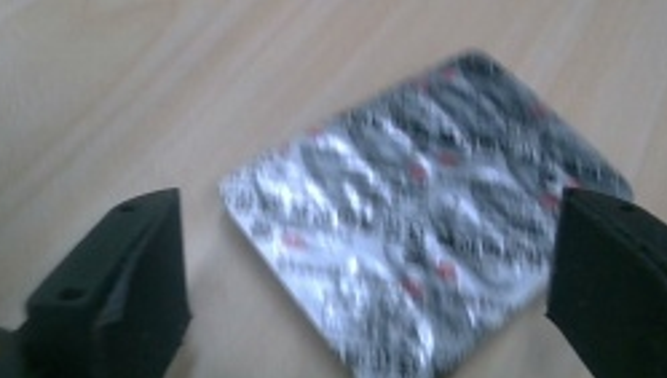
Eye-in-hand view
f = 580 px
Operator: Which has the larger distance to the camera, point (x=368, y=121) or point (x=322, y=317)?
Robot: point (x=368, y=121)
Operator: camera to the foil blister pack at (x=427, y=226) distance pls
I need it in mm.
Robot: ~125 millimeters
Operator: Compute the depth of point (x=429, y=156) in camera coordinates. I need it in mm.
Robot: ~135 millimeters
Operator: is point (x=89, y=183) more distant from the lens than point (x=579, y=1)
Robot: no
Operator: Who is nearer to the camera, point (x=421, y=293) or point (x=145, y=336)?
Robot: point (x=145, y=336)
